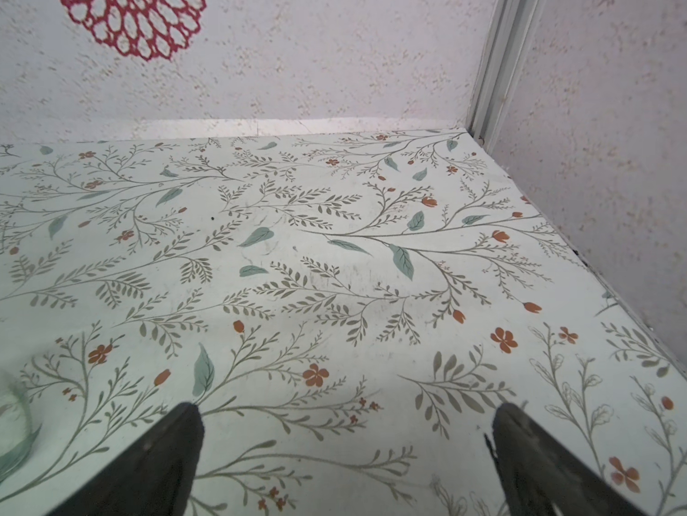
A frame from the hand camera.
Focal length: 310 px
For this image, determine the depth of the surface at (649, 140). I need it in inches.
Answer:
9.8
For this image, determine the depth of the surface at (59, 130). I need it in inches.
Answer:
17.2
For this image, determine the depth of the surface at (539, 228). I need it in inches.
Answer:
11.4
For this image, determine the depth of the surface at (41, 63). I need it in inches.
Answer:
15.4
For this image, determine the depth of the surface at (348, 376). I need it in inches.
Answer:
7.5
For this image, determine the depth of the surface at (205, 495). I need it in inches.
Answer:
6.0
